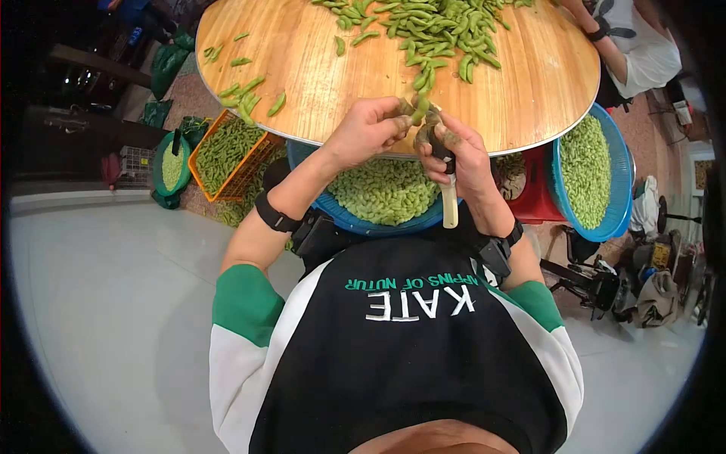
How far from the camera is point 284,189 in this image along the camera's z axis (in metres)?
0.271

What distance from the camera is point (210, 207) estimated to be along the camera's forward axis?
1.163 meters

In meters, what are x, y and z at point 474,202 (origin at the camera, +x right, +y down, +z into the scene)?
(0.145, -0.022, 0.289)

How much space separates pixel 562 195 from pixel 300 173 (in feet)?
1.935

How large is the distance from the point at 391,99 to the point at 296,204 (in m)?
0.172

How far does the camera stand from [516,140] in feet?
1.002

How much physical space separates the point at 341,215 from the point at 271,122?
24.1cm

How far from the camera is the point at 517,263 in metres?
0.313

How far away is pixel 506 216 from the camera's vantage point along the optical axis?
28.5 cm

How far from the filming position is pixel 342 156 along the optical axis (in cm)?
25.1

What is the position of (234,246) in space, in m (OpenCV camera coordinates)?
(-0.181, 0.037, 0.281)

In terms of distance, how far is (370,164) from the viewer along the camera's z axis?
54.3 cm

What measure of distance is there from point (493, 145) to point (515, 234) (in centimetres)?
14.0

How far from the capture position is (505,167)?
39.34 inches

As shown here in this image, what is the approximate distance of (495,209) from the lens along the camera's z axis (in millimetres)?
279

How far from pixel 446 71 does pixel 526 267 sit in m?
0.347

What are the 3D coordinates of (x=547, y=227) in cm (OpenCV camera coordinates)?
(99.8, 4.5, 99.4)
